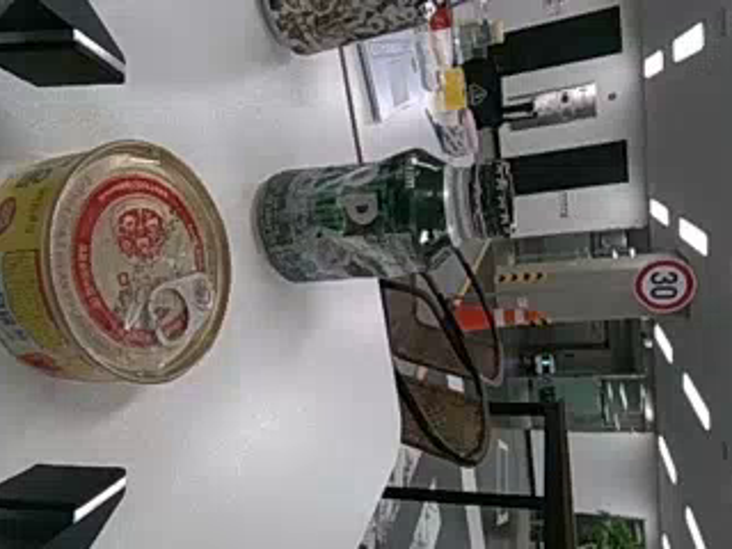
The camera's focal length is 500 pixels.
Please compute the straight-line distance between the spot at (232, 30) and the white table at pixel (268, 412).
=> Looks like 8.0 inches.
